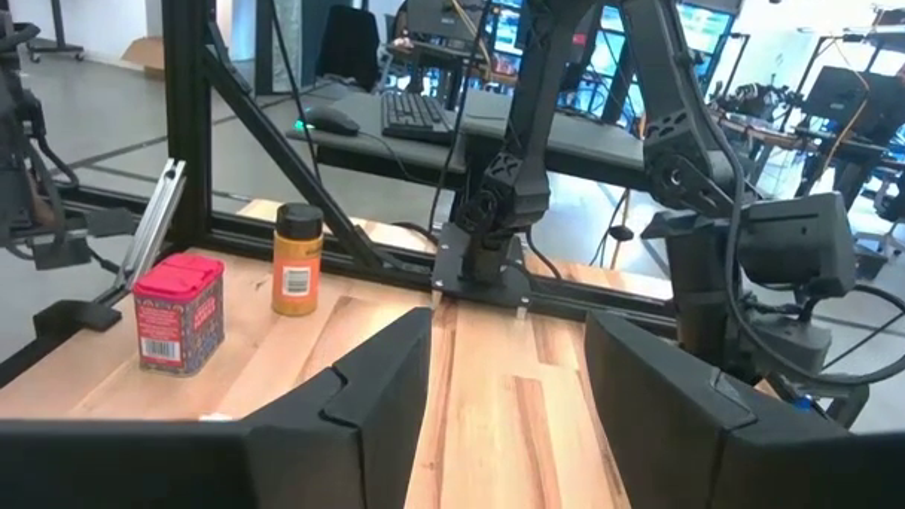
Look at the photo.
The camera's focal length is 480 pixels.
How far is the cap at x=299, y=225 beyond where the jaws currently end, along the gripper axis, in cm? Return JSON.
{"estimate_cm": 35.1}

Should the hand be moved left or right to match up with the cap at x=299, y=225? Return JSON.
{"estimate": "left"}

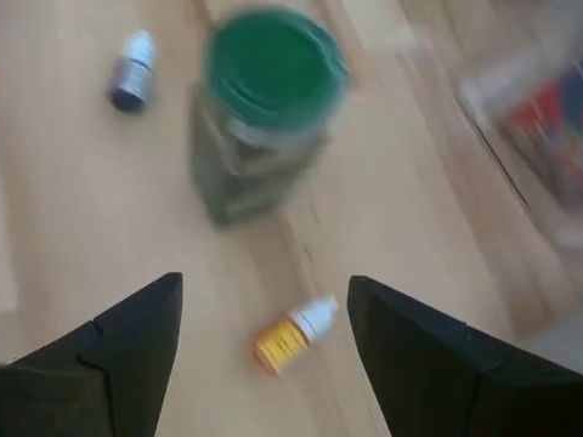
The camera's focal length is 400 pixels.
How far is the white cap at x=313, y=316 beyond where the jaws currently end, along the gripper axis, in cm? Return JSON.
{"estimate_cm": 6.8}

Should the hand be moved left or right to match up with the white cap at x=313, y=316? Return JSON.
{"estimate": "right"}

